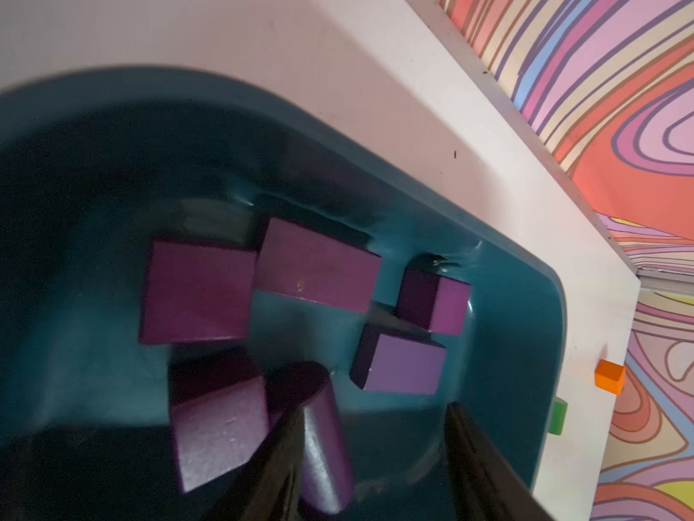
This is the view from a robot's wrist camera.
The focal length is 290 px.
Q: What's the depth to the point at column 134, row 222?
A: Somewhere near 106mm.
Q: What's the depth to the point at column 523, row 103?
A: Somewhere near 246mm.
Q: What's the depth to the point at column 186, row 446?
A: Somewhere near 97mm.
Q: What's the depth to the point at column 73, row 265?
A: Somewhere near 99mm.
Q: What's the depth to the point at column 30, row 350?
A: Somewhere near 96mm.
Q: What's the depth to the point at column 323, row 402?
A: Somewhere near 122mm.
